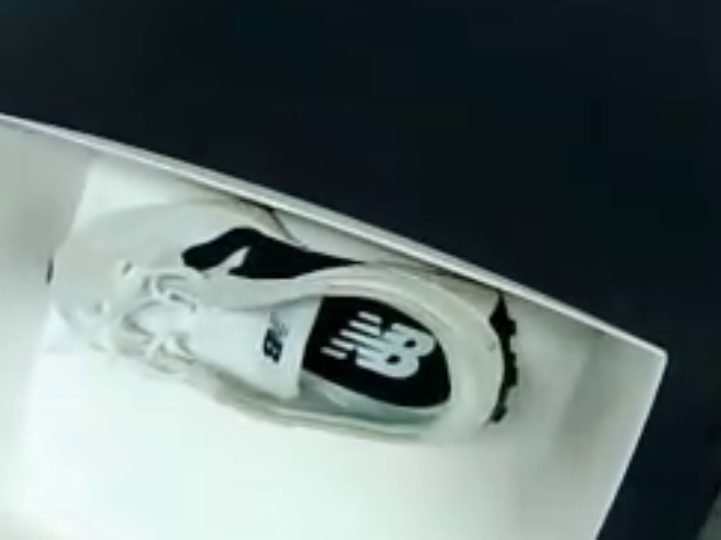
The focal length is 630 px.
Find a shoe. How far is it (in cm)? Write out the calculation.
Position in the image: (203, 292)
Edge pixels: (252, 410), (308, 250)
Span in the image = √((308 − 252)² + (410 − 250)²) = 170 px
Actual span ≈ 8.7 cm
Depth = focal length × actual span ÷ span in the image = 630 × 8.7 ÷ 170 = 32.2 cm
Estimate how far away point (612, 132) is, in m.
0.344
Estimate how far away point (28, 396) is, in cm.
43.7
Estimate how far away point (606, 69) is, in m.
0.340
